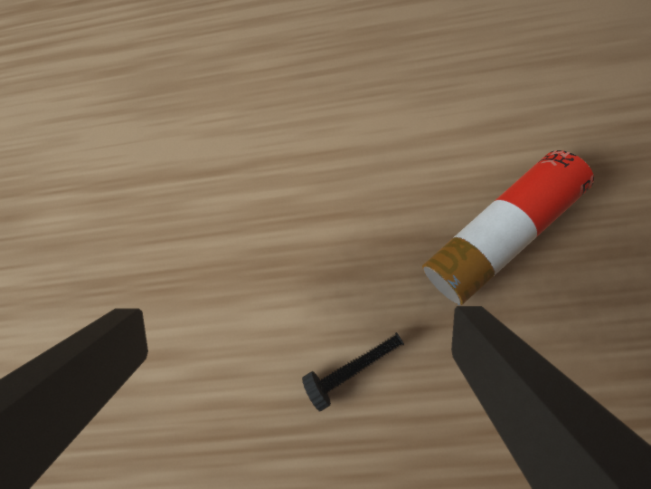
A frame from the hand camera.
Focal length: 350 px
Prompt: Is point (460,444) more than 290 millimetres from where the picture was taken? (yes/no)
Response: No

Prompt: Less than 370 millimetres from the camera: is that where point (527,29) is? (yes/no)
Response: Yes

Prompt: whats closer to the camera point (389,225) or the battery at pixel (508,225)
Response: The battery at pixel (508,225)

